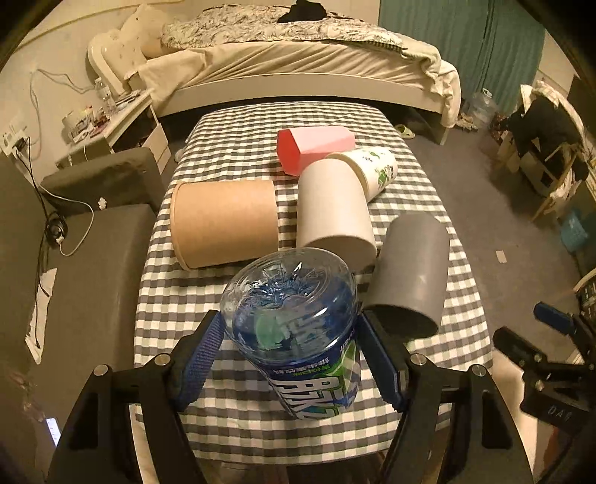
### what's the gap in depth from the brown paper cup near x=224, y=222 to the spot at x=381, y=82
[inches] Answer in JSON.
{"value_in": 28.3}

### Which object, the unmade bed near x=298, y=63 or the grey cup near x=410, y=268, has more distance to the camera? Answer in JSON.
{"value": "unmade bed"}

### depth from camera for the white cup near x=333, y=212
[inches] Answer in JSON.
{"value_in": 7.1}

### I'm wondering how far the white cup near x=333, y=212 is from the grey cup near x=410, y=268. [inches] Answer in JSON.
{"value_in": 3.0}

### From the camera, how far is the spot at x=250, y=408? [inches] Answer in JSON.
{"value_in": 6.5}

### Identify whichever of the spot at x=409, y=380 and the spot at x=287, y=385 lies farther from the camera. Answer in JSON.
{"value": "spot at x=287, y=385"}

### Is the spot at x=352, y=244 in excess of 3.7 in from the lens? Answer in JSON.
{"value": true}

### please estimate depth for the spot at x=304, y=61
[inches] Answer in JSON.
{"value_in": 33.1}

